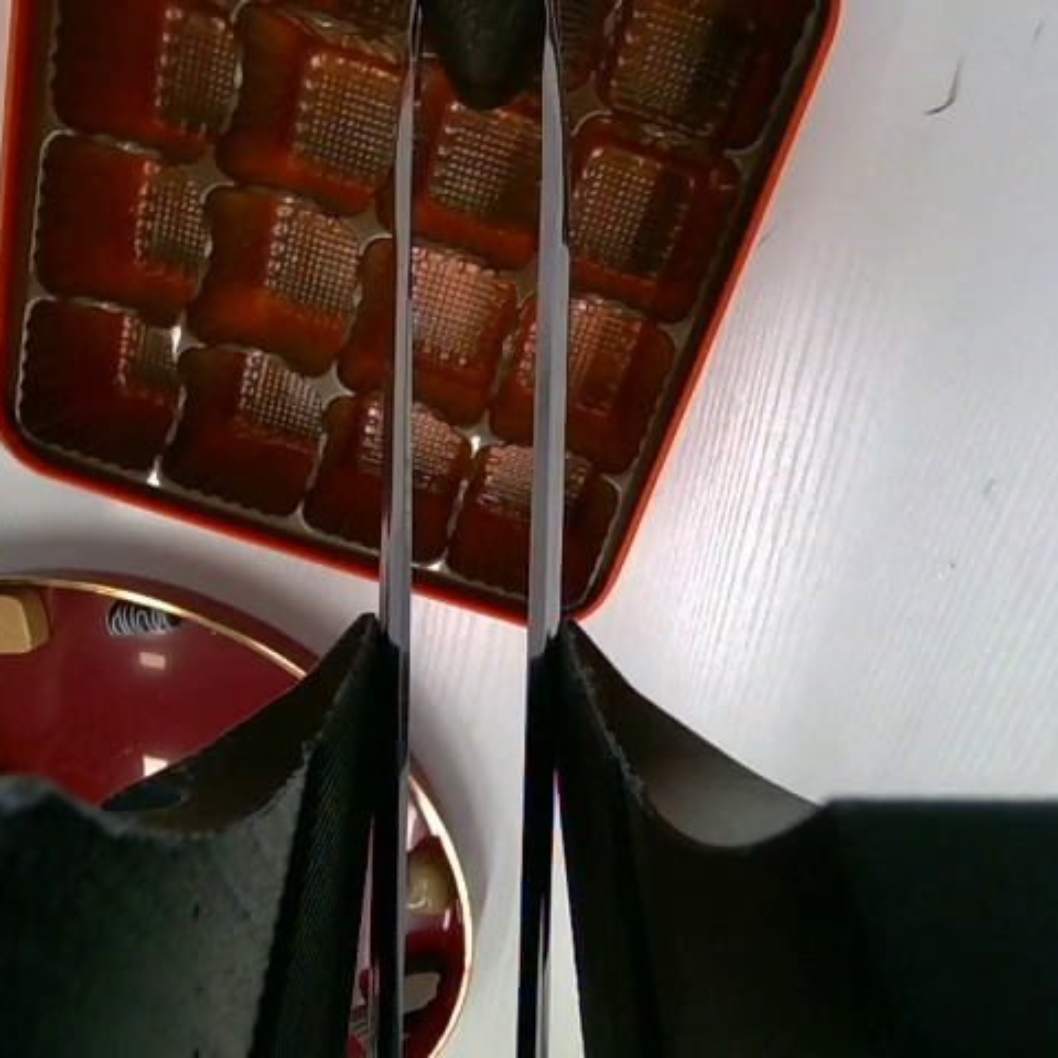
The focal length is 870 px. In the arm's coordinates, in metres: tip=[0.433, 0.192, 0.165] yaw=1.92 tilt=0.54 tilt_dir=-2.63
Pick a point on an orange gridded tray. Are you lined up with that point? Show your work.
Orange gridded tray: at (735, 241)
Where the gripper would land: (509, 472)
Offset right in the picture ≈ 0.054 m
Offset up in the picture ≈ 0.063 m
Picture right, in the arm's axes = (cos(yaw), sin(yaw)) = (cos(1.92), sin(1.92)) = (-0.342, 0.940)
Picture up, in the arm's axes = (-sin(yaw), cos(yaw)) = (-0.940, -0.342)
Move = offset right * picture right + offset up * picture up = 0.054 * (-0.342, 0.940) + 0.063 * (-0.940, -0.342) = (-0.078, 0.029) m
New position = tip + move = (0.433, 0.192) + (-0.078, 0.029) = (0.355, 0.221) m
Distance to move = sqrt((-0.078)^2 + 0.029^2) = 0.083 m
Lined up (within 0.02 m)? 0.083 >= 0.02, so no
